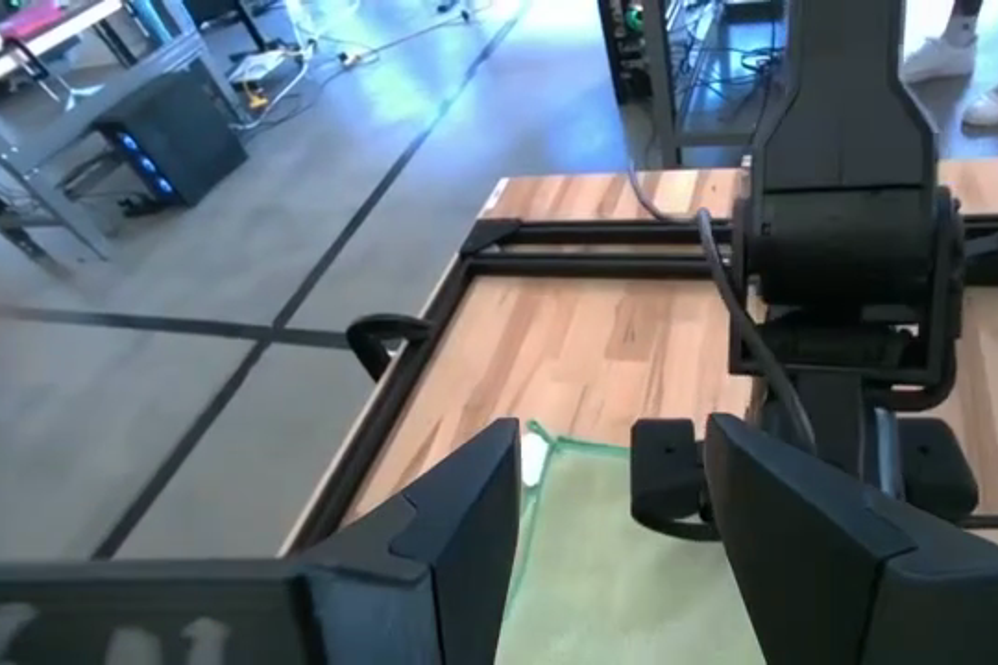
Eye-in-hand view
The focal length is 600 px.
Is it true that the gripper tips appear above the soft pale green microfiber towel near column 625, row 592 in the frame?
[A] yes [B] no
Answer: A
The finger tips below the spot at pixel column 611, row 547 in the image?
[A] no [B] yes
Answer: A
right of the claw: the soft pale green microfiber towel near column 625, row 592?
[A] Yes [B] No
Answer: A
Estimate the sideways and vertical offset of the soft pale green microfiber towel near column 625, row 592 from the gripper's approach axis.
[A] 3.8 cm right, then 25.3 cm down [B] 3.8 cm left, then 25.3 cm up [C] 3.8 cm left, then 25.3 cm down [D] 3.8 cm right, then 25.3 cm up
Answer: A
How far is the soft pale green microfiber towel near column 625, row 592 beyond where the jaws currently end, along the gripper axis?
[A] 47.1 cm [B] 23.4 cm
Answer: B
